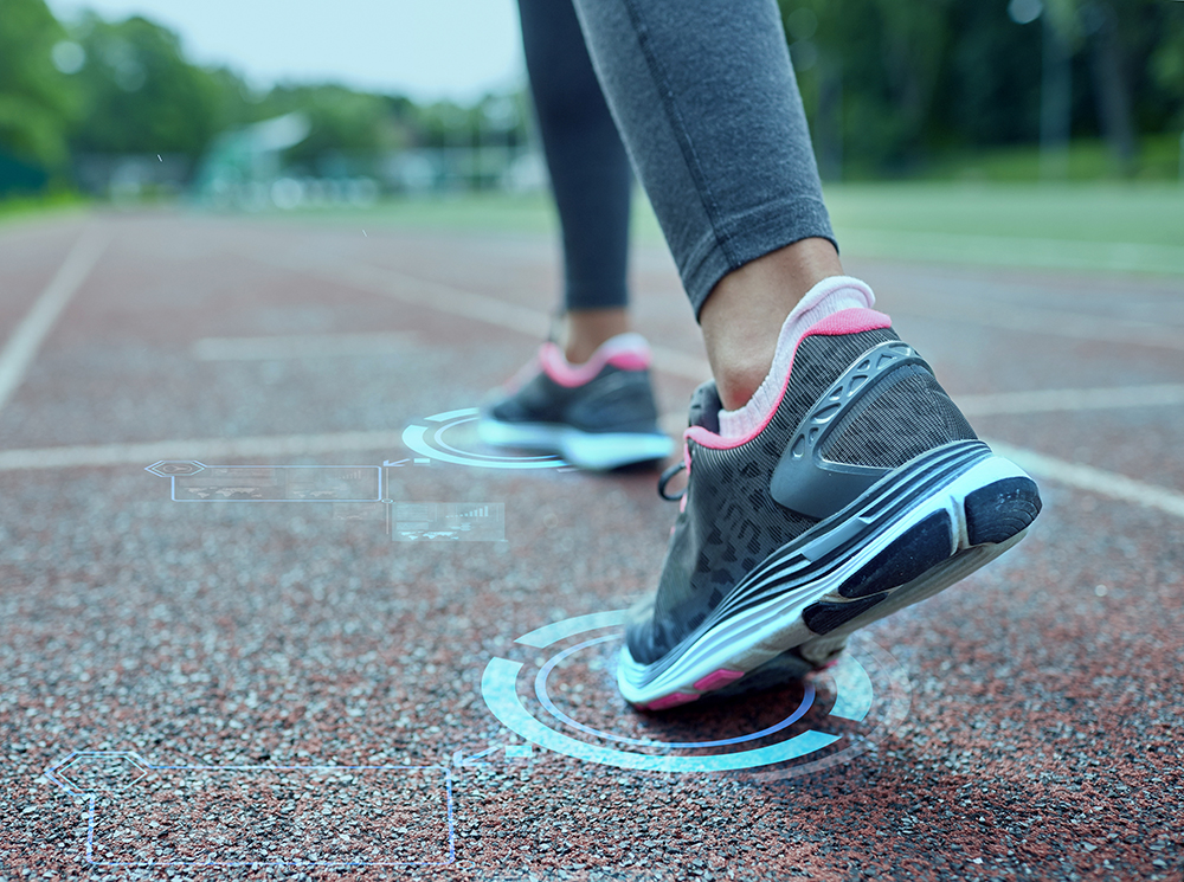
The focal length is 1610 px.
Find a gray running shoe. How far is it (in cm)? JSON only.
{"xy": [819, 519], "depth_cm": 82.1}
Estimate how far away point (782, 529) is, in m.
0.839
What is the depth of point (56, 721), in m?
0.909
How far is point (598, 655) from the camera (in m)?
1.011
